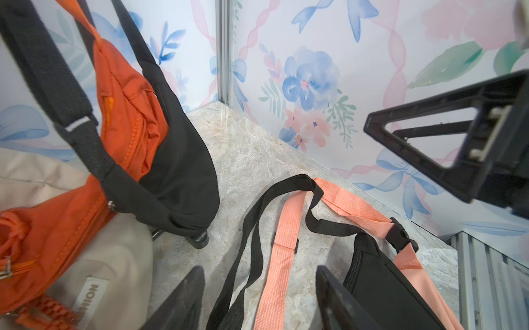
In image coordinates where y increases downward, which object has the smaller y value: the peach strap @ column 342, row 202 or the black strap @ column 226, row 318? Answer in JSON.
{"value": "the peach strap"}
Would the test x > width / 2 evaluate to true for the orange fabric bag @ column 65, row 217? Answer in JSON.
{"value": "no"}
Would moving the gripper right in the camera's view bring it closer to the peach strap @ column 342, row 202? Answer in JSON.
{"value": "yes"}
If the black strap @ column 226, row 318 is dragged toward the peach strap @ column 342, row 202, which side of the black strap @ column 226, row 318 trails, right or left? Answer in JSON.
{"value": "left"}
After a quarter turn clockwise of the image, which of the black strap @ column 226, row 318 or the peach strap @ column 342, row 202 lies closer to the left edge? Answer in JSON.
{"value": "the black strap"}
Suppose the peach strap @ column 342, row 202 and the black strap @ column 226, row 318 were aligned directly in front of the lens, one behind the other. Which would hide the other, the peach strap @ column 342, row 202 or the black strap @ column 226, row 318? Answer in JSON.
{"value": "the black strap"}
